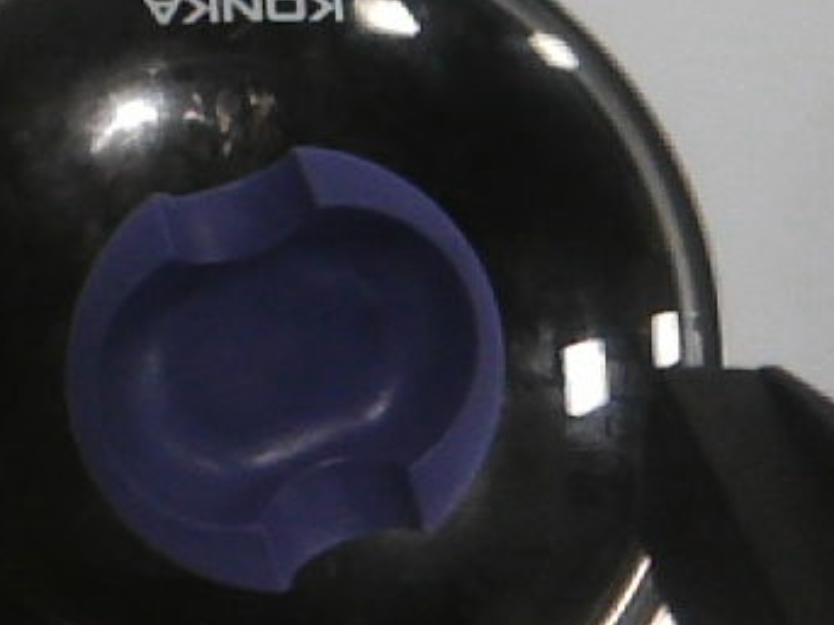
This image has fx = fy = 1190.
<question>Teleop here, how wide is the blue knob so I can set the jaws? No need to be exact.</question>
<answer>6 cm</answer>
